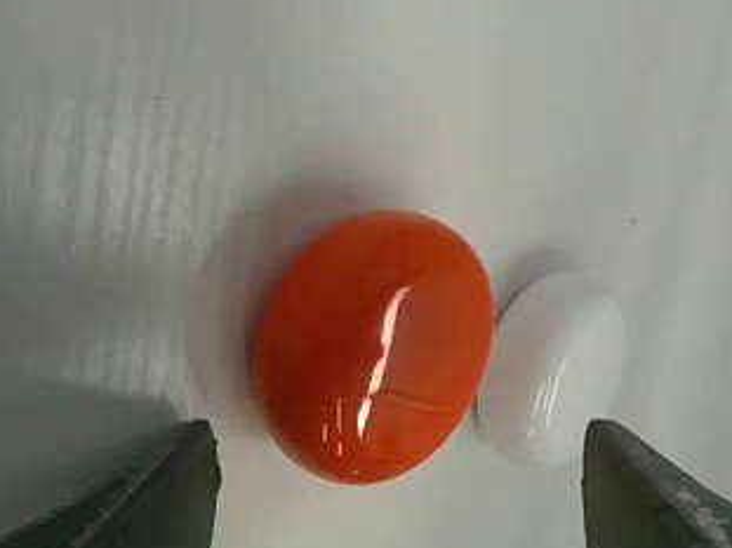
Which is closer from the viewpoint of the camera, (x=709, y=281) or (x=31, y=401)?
(x=31, y=401)

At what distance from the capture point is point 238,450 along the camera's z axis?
15.7 centimetres

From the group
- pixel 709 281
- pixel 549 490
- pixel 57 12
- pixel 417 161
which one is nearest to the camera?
pixel 57 12

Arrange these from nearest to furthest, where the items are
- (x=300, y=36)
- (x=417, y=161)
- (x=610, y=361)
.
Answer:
(x=300, y=36)
(x=417, y=161)
(x=610, y=361)

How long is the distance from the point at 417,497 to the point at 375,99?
9.4 cm

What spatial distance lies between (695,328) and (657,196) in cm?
7.9

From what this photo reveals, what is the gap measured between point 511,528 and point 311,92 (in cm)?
15.0

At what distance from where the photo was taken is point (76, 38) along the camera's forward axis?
0.376 ft

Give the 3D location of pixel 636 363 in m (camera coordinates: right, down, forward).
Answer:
(0.086, 0.028, 0.287)

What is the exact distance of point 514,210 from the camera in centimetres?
20.4

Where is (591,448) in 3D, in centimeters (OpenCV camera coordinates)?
(3.5, 2.7, 13.9)

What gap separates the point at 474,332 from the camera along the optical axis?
0.17 meters

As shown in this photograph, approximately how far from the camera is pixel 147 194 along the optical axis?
129 mm

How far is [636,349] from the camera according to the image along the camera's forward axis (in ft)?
0.93

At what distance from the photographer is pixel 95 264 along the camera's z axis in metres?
0.12

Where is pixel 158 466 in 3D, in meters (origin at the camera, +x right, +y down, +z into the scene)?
(-0.027, 0.025, 0.120)

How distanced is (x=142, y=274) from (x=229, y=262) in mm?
16

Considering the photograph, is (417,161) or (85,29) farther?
(417,161)

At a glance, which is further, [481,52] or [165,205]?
[481,52]

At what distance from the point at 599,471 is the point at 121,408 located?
7.1cm

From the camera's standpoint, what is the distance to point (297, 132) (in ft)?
0.48

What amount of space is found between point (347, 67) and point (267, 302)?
4.1 cm

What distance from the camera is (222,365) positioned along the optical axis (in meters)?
0.15
